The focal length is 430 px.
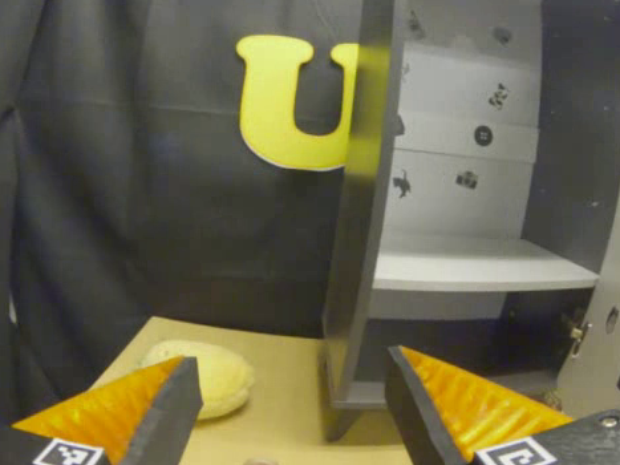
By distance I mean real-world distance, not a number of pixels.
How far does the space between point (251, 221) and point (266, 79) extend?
357 mm

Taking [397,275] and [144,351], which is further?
[144,351]

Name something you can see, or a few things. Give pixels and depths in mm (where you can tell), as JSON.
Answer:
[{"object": "dark cabinet", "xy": [363, 197]}, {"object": "bare white shelf", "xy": [475, 270], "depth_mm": 591}]

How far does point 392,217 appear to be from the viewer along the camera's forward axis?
0.81m

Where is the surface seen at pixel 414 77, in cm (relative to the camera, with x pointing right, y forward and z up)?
(20.3, 73.3, 32.4)

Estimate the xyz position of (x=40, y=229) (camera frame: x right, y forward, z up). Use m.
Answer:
(-0.648, 0.885, -0.022)

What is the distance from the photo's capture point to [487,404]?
11.3 centimetres

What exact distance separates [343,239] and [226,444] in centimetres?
44.8

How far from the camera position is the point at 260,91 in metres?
0.86

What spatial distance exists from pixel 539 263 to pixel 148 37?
95.8 cm

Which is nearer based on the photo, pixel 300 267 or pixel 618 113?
pixel 618 113

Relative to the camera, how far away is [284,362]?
0.90 m

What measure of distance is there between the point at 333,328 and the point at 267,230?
32.9 centimetres

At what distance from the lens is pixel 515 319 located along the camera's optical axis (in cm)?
79.2

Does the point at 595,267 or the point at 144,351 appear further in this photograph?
the point at 144,351

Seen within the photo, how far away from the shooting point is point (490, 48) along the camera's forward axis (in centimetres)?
71.7

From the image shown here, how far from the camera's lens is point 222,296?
39.29 inches

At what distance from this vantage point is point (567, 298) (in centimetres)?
61.9
